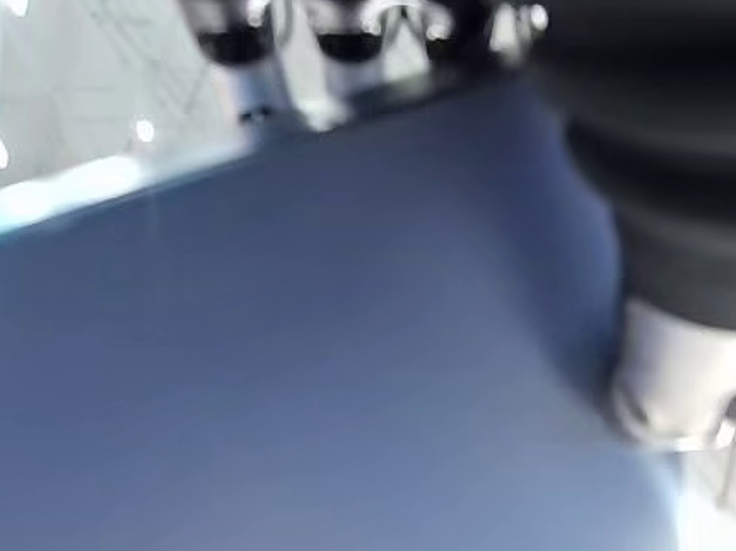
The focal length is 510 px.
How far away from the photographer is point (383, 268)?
88mm

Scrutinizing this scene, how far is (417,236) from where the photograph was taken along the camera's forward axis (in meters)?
0.087

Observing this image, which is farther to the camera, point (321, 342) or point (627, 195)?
point (321, 342)

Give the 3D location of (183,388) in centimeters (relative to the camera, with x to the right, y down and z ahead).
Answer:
(-2.9, 1.8, 8.8)

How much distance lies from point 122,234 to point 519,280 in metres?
0.064

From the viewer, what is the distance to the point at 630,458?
0.327 feet

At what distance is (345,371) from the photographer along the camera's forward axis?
0.090 m

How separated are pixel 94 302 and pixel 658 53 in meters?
0.082

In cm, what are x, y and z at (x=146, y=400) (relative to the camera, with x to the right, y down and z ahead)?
(-3.4, 1.9, 8.8)

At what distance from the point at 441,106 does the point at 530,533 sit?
0.084 m

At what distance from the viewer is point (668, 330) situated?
0.070 metres

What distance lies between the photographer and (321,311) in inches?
3.47

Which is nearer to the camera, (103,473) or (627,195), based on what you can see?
(627,195)

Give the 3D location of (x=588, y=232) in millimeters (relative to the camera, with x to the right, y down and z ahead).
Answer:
(41, -8, 90)

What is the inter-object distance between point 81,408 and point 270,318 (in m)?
0.031

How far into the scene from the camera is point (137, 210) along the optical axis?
0.082 metres

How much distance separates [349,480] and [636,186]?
69 millimetres

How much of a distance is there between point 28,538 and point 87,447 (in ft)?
0.055

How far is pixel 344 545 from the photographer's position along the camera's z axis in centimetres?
9.6

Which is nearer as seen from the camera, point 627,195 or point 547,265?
point 627,195

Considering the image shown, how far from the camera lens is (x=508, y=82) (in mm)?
82
